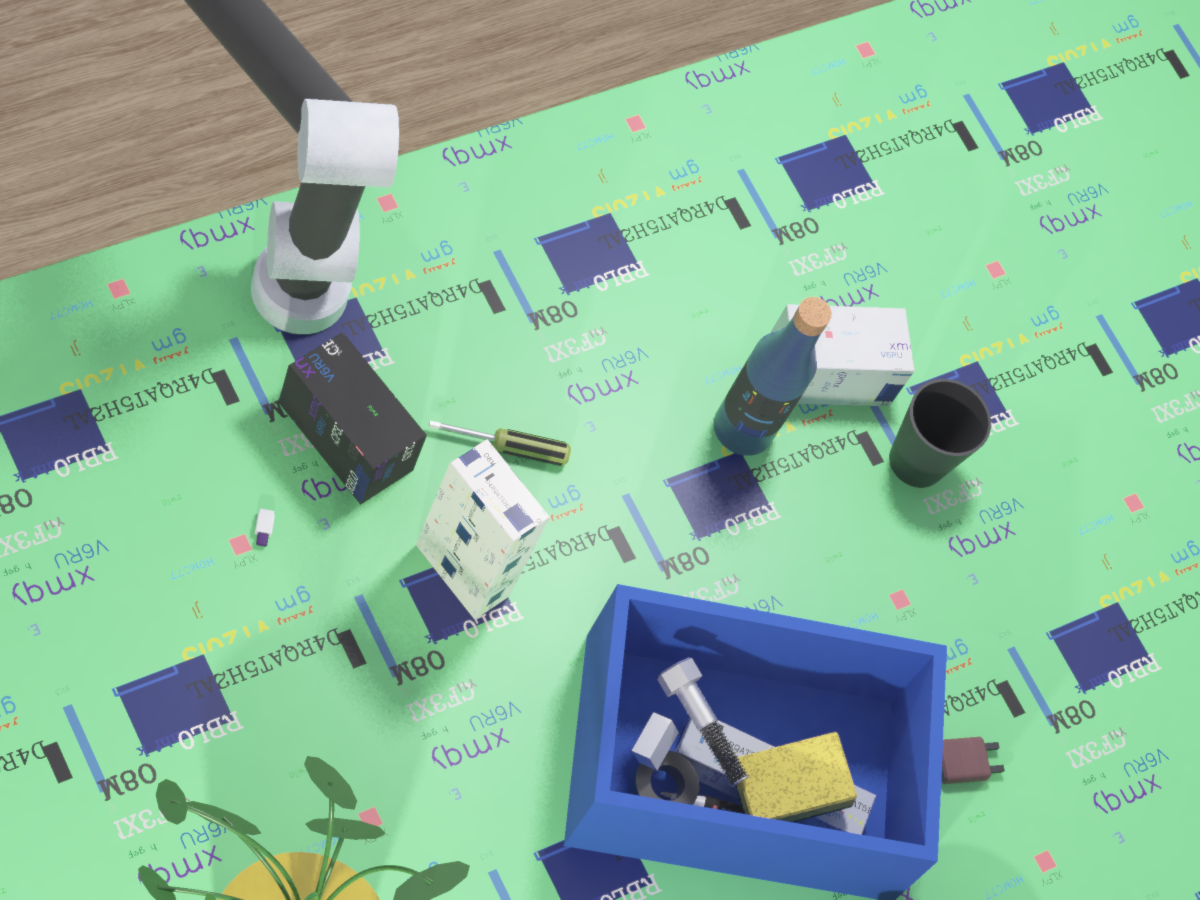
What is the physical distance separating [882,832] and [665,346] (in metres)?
0.51

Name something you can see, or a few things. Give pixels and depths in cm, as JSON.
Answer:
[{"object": "plug", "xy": [967, 760], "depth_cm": 250.6}, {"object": "box", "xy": [351, 418], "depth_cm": 244.6}]

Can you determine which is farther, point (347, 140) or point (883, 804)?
point (883, 804)

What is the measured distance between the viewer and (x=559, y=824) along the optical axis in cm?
240.6

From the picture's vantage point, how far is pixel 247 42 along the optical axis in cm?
237.8

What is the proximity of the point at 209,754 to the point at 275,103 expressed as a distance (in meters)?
0.56

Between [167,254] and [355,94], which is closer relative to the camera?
[167,254]

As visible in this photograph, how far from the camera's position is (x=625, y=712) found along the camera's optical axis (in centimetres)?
246.3

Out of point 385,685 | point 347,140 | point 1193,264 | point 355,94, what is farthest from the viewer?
point 355,94

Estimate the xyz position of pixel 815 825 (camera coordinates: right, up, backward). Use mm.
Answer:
(190, -331, -2433)

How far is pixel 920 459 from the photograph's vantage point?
2577 mm

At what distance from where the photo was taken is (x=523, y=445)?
2.54 m

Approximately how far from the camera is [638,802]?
2302mm

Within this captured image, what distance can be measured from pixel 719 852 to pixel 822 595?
0.988 feet

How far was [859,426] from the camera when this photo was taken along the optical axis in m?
2.65

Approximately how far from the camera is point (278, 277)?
2481 mm

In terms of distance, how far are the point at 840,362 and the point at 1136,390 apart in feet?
1.13

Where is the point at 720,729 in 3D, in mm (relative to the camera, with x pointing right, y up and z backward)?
(104, -241, -2382)
